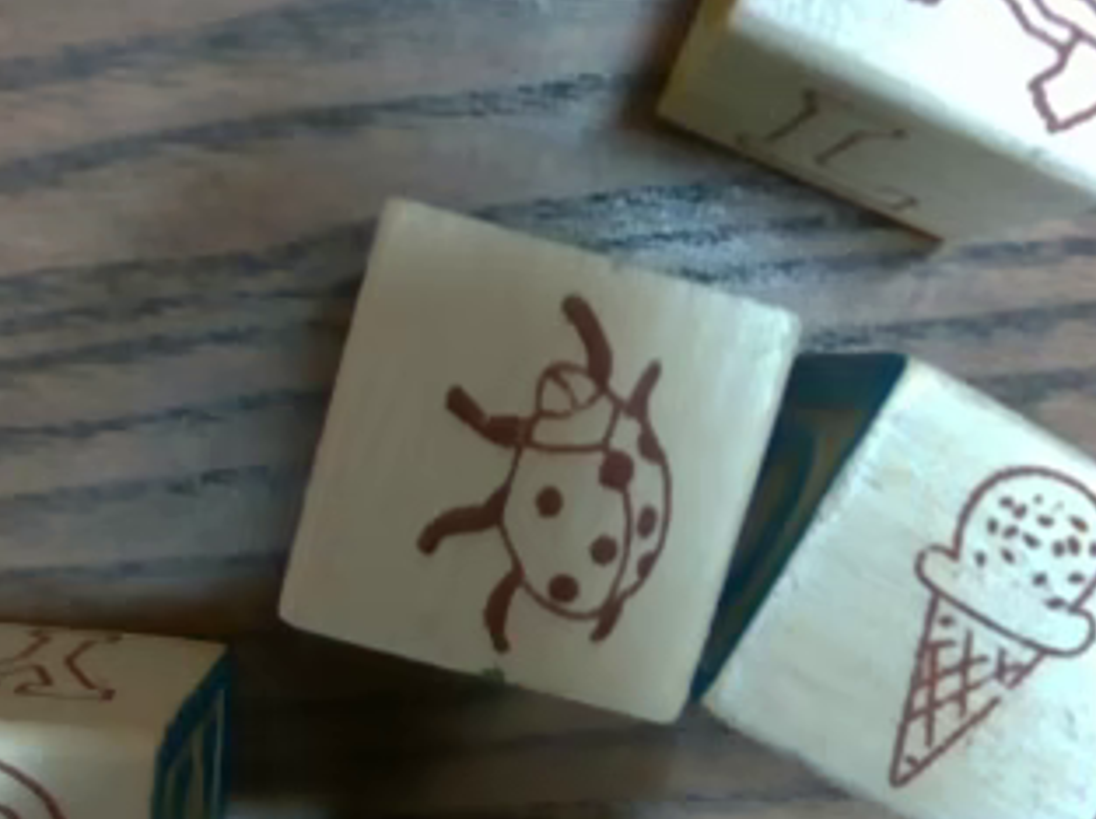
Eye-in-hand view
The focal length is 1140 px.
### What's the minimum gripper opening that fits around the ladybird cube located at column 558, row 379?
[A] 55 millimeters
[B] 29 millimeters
B

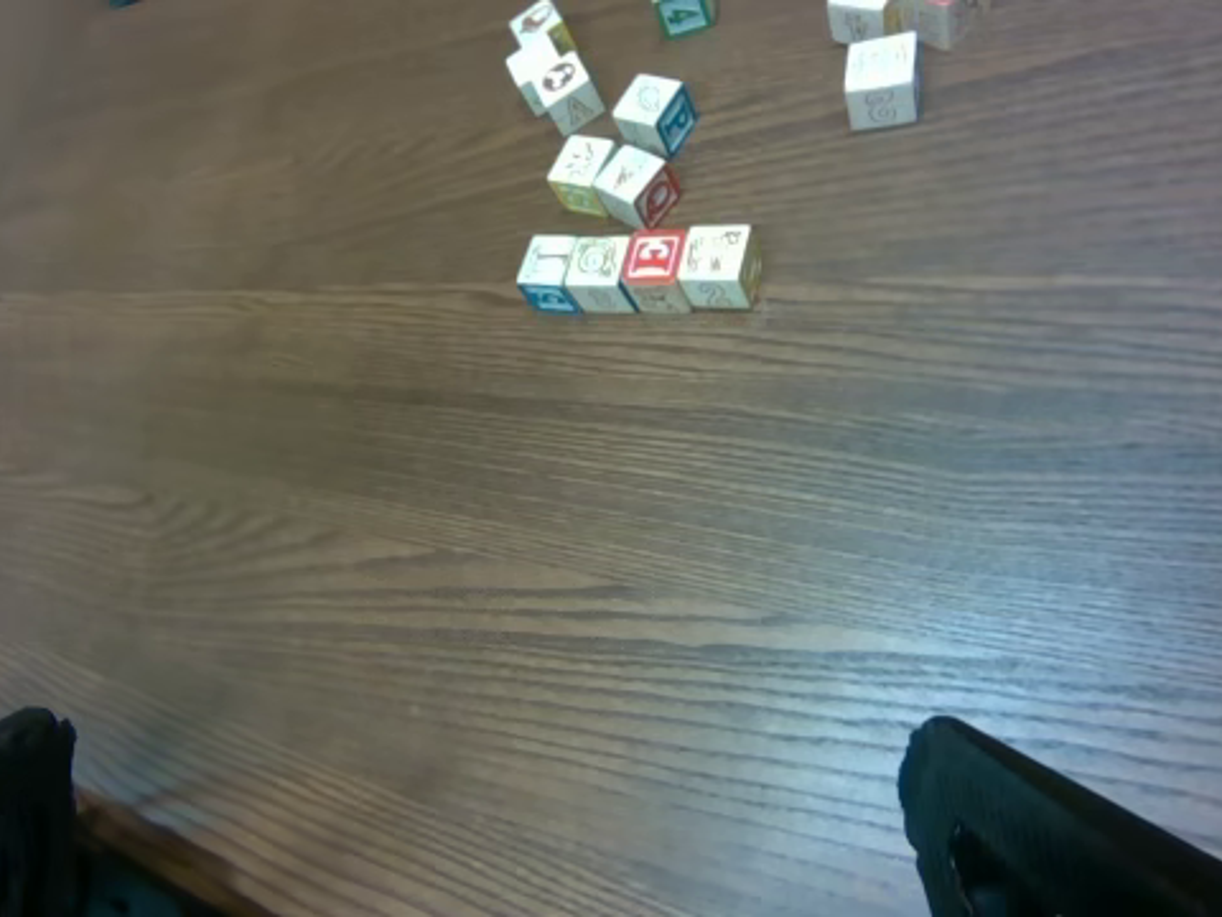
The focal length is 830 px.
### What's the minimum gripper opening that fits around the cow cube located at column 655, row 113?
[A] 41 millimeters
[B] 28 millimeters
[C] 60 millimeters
A

